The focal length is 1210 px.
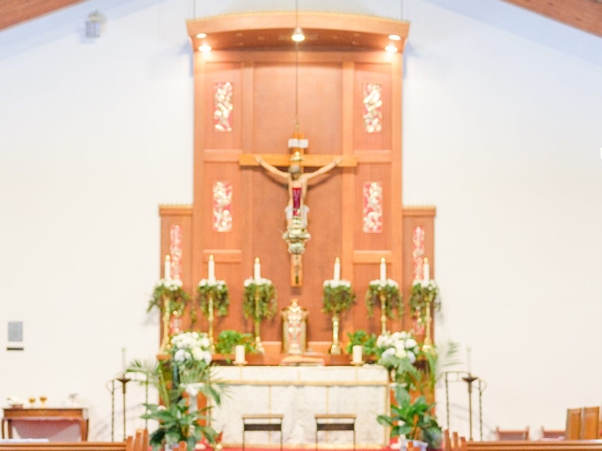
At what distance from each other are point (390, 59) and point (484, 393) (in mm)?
3986

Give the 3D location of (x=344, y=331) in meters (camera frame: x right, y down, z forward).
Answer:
(0.49, 1.19, 13.69)

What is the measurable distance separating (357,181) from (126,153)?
106 inches

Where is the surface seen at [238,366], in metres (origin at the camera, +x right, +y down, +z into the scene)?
(-0.61, 1.39, 12.03)

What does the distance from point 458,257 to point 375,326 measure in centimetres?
125

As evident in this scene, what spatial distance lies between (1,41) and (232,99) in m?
2.75

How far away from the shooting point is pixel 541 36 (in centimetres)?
1408

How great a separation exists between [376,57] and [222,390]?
15.6 ft

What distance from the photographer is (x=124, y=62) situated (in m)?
14.2

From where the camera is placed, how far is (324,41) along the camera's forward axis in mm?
14008

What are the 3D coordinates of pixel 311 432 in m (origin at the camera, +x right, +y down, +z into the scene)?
(0.10, 1.92, 11.30)

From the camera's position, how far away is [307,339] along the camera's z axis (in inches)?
540

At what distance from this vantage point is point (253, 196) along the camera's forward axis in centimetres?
1397

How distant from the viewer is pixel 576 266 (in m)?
13.9

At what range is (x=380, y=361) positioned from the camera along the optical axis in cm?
1159

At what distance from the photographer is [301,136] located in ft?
45.8

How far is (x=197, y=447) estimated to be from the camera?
11402 millimetres

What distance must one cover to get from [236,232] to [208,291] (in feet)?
2.73
